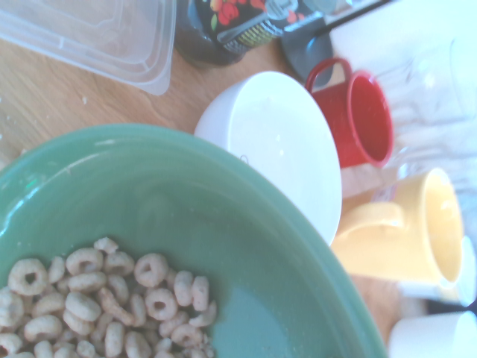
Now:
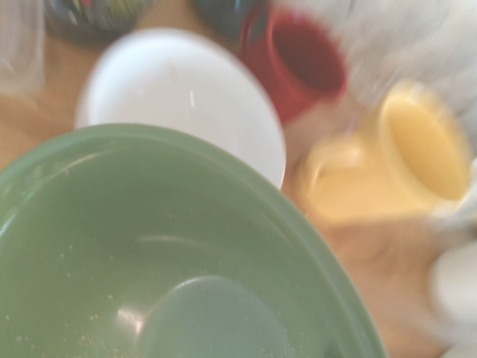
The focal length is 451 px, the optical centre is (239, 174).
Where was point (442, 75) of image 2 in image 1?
[453, 158]
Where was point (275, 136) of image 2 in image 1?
[336, 182]
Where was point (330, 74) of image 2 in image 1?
[378, 136]
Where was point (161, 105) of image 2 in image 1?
[250, 131]
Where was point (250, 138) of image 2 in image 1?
[313, 178]
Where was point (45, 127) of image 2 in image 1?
[159, 126]
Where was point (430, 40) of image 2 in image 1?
[454, 127]
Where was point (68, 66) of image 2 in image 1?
[183, 76]
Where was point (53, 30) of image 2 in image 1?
[179, 41]
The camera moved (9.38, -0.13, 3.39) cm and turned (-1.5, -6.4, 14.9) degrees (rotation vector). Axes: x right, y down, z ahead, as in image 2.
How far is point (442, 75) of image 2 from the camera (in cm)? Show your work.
Same point in image 1: (453, 158)
Lens distortion: small
Without the rotation = (453, 158) rotated by (1.5, 6.4, -14.9) degrees = (505, 80)
Disparity in x = 505 - 442 = 63 px
Pixels from centre = 505 - 239 = 266 px
Depth = (focal length * move right - pixels from centre * move ahead) / disparity = (451 * 9.38 - 266 * 3.39) / 63 = (4230.38 - 901.74) / 63 = 3328.64 / 63 = 52.8 cm
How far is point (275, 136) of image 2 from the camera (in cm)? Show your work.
Same point in image 1: (336, 182)
Lens distortion: small
Without the rotation = (336, 182) rotated by (1.5, 6.4, -14.9) degrees = (387, 138)
Disparity in x = 387 - 275 = 112 px
Pixels from centre = 387 - 239 = 148 px
Depth = (focal length * move right - pixels from centre * move ahead) / disparity = (451 * 9.38 - 148 * 3.39) / 112 = (4230.38 - 501.72) / 112 = 3728.66 / 112 = 33.3 cm
